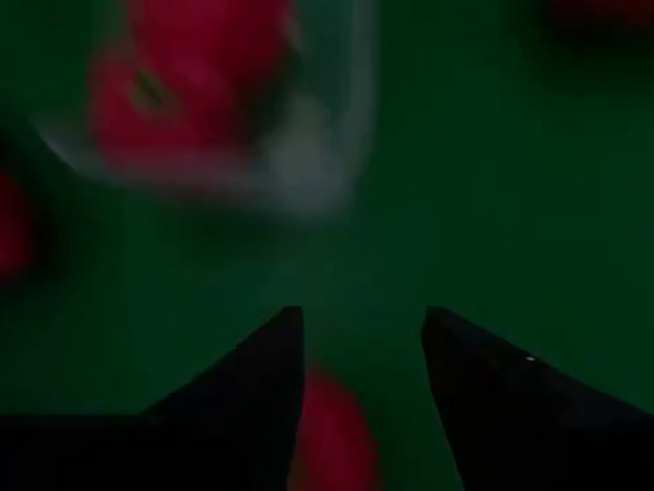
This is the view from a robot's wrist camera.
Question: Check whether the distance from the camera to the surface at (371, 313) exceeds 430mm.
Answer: No.

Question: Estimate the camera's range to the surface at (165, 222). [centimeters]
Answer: 25.3cm.

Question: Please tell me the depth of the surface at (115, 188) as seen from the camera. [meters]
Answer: 0.261m.

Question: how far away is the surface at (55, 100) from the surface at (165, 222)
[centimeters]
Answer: 11.8cm.

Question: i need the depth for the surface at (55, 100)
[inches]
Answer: 11.1in.

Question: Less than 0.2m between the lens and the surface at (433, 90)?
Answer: No.

